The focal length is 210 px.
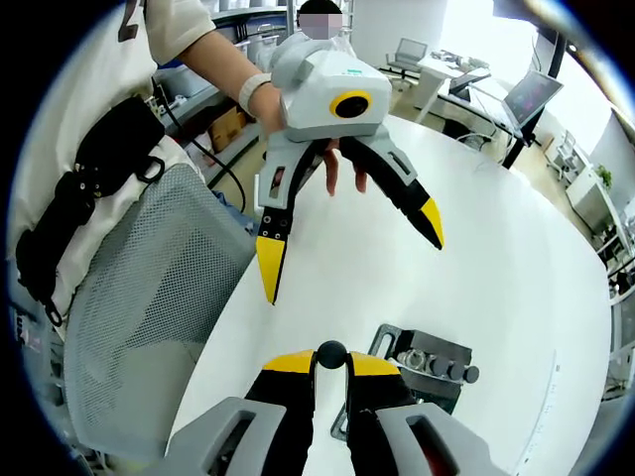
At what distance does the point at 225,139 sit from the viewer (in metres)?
1.286

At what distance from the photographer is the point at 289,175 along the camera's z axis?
0.149 metres

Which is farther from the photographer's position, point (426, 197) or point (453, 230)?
point (453, 230)

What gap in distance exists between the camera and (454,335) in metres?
0.225

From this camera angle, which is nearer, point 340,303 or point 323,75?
point 323,75

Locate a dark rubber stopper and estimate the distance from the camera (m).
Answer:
(331,355), 0.118 m

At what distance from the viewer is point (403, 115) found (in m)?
1.895

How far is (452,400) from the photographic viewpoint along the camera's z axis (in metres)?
0.154

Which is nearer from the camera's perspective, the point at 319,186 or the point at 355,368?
the point at 355,368

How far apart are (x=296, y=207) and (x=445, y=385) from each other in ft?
1.018

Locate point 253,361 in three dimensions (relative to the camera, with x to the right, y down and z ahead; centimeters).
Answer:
(-8.7, 13.2, 21.6)

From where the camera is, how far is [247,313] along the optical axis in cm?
24.2

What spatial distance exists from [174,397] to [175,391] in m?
0.010

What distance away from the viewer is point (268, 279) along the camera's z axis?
148mm

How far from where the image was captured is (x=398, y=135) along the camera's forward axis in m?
0.421

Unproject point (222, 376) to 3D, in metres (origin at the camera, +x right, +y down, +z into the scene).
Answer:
(-0.129, 0.155, 0.204)

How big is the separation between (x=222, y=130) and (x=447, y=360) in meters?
1.692

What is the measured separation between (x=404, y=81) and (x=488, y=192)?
140.27 inches
